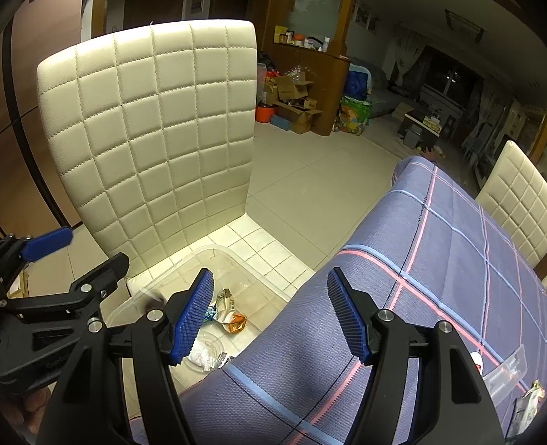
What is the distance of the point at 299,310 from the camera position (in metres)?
0.174

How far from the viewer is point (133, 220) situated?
35.3cm

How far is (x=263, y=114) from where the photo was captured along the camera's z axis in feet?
6.592

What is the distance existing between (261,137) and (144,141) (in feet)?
5.623

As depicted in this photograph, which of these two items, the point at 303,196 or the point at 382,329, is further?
the point at 303,196

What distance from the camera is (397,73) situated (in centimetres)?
382.1

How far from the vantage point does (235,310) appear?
0.411 metres

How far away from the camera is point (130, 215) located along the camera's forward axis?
341mm

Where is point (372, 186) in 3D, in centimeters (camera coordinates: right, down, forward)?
(80.9, -29.0, 165.2)

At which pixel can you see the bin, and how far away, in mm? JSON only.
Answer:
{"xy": [200, 255], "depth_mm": 341}

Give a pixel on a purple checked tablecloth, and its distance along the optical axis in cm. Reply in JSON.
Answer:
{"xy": [430, 276], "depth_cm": 19.6}

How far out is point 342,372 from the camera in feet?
0.423

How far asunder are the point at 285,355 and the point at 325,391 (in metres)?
0.042

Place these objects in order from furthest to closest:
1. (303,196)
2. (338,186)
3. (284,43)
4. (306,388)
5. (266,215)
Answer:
(284,43) > (338,186) > (303,196) > (266,215) > (306,388)

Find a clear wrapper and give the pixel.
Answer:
(508, 372)

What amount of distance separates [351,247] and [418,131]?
10.105ft

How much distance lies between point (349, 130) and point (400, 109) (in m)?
2.230

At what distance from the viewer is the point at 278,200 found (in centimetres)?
137.5

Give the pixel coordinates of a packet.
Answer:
(530, 400)

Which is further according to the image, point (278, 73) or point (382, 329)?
point (278, 73)

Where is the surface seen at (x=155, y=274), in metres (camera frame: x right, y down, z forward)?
(-0.281, 0.125, 0.460)
